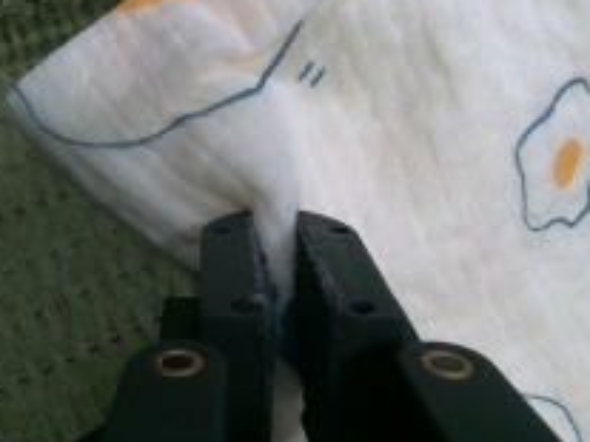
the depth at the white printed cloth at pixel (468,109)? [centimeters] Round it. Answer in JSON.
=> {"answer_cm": 13}
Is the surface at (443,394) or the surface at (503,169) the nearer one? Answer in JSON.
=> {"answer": "surface at (443,394)"}
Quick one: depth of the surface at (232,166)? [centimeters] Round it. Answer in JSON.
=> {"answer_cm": 10}
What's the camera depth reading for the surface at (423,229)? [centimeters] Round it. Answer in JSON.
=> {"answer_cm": 12}
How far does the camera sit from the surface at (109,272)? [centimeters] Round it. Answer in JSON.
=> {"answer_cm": 28}
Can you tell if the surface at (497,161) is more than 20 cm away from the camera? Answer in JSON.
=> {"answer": false}
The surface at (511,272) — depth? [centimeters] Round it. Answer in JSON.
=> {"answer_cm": 14}
